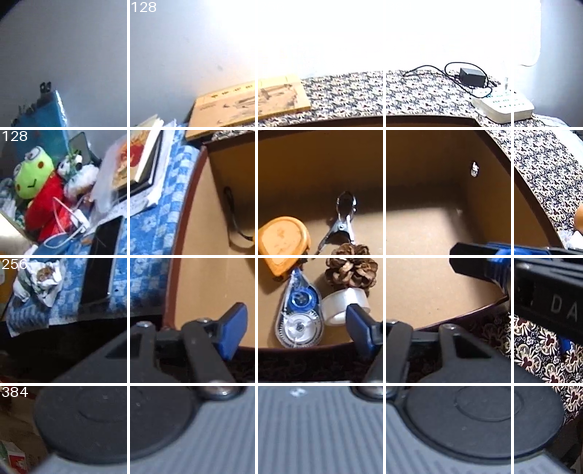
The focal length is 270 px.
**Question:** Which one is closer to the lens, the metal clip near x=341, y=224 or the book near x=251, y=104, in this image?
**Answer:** metal clip

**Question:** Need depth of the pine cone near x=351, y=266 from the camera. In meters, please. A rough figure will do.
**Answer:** 0.24

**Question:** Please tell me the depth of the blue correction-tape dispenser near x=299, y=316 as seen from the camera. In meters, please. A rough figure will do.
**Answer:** 0.25

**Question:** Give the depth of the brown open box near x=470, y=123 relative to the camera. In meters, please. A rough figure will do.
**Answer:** 0.25

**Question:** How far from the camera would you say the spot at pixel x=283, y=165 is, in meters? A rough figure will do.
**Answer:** 0.30

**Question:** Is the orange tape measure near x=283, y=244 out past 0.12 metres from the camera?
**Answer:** yes

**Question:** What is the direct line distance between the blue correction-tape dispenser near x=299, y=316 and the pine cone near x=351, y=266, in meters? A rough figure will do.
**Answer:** 0.07

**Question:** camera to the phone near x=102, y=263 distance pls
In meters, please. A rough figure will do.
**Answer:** 0.34

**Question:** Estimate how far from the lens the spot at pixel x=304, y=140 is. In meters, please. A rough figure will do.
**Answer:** 0.28

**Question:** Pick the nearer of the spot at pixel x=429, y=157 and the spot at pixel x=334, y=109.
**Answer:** spot at pixel x=429, y=157

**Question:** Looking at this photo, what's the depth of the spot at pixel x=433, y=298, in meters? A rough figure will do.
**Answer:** 0.25

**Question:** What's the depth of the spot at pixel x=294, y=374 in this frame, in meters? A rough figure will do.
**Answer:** 0.23

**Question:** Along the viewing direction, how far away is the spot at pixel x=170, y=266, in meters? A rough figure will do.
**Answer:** 0.19

